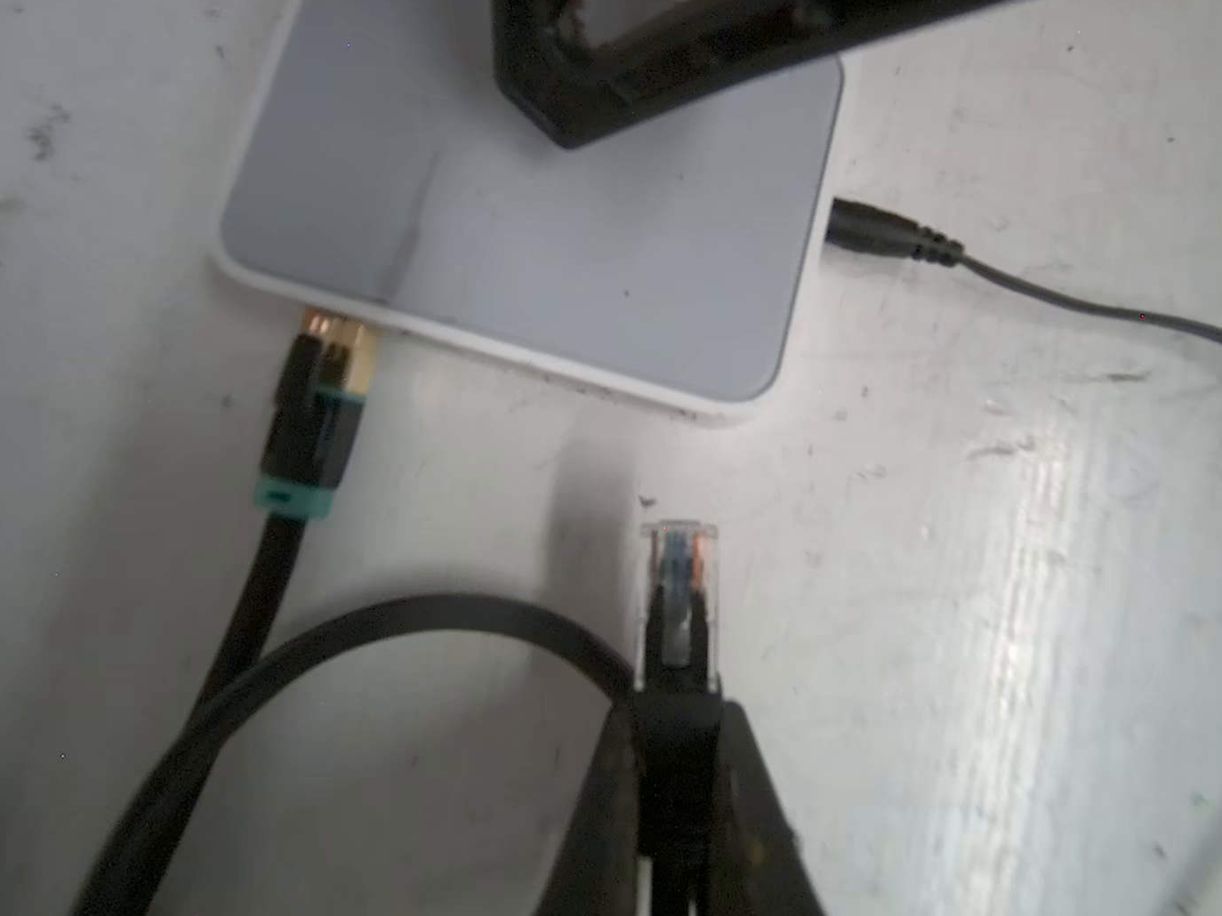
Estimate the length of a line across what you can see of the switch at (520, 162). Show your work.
True span ≈ 10.1 cm
Edge pixels: (258, 86), (809, 246)
Span in the image = √((809 − 258)² + (246 − 86)²) = 574 px
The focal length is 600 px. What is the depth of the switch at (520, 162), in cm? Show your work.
Distance = focal length × true span ÷ span in the image = 600 × 10.1 ÷ 574 = 10.6 cm
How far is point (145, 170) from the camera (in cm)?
12.8
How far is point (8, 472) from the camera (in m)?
0.119
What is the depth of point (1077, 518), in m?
0.117
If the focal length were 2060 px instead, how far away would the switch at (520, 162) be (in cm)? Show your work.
Distance = focal length × true span ÷ span in the image = 2060 × 10.1 ÷ 574 = 36.2 cm
